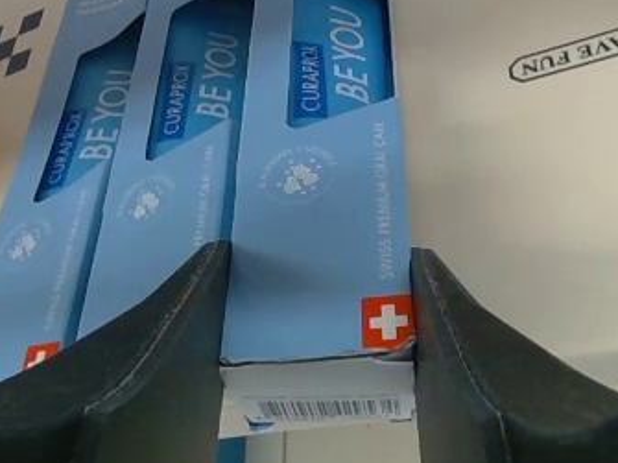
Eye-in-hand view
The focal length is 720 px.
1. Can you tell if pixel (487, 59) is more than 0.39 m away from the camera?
No
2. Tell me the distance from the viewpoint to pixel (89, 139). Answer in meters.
0.217
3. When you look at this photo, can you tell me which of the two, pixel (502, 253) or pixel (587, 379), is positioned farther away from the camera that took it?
pixel (502, 253)
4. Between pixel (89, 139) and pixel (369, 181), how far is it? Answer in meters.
0.100
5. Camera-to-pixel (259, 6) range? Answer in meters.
0.199
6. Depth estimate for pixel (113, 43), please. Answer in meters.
0.239
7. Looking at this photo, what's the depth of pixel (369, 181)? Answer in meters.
0.157
